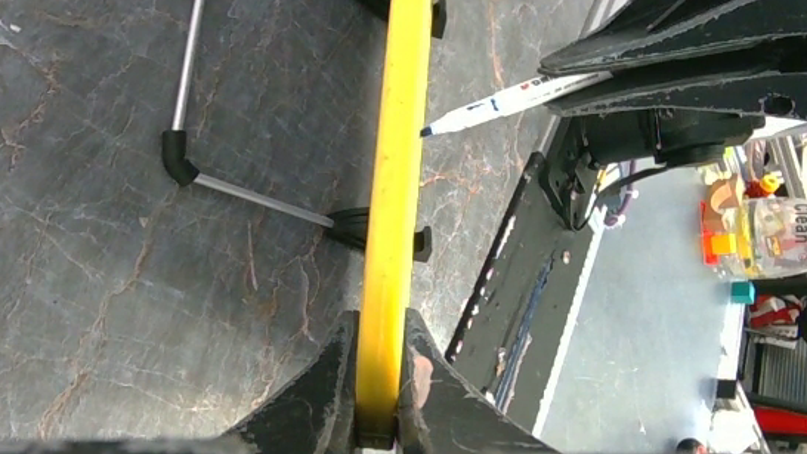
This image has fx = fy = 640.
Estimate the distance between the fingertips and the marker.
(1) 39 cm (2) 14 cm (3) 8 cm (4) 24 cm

(2) 14 cm

